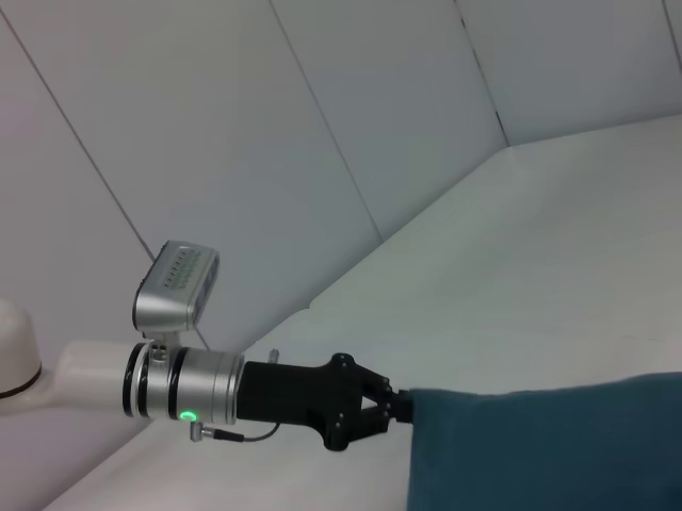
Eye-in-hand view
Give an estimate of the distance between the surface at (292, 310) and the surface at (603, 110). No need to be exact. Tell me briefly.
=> It's about 65 cm.
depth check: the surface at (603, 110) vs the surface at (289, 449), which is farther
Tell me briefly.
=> The surface at (603, 110) is farther.
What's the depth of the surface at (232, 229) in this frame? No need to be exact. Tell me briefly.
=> I'd estimate 103 cm.
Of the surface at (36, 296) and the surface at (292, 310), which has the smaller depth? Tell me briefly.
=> The surface at (36, 296) is in front.
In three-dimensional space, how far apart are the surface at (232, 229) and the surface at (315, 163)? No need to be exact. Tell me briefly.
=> It's about 19 cm.
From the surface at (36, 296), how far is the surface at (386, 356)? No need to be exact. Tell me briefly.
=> It's about 47 cm.
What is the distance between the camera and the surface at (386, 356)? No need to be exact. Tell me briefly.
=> 80 cm.
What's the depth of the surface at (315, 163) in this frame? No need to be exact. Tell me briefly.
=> Approximately 111 cm.
